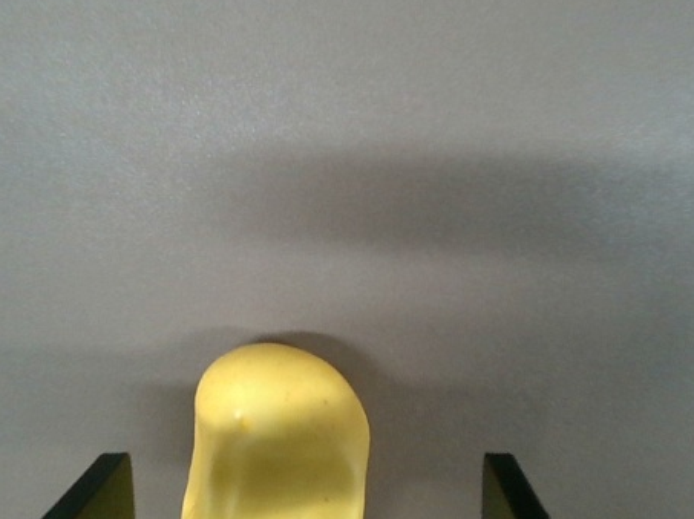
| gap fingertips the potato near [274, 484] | 14 mm. |
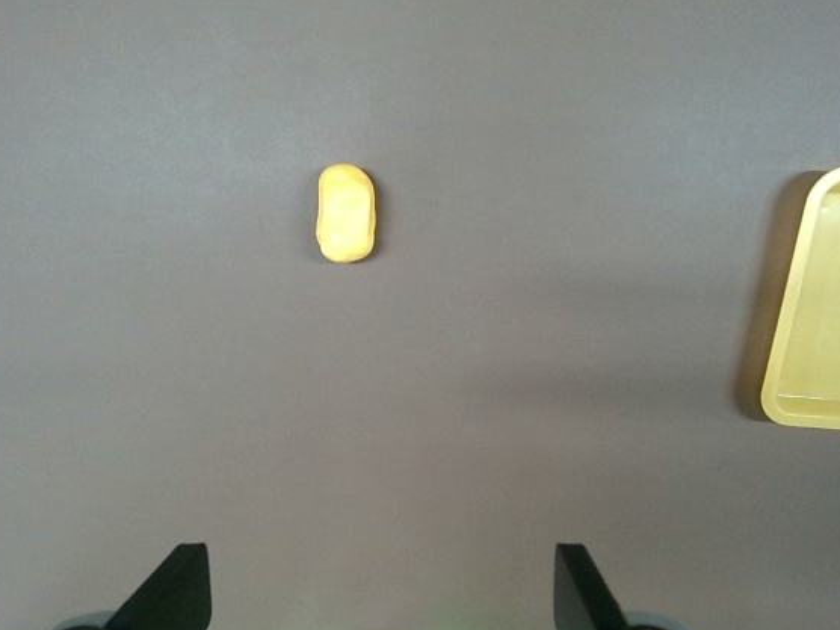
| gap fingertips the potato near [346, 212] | 431 mm. |
